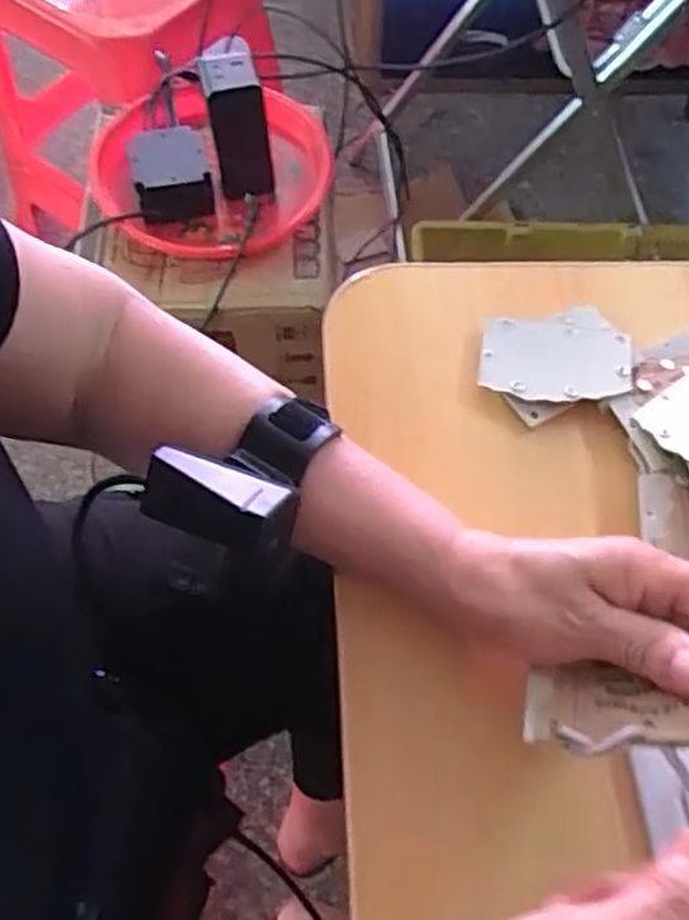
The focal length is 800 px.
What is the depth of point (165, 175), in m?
0.775
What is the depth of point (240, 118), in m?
0.770
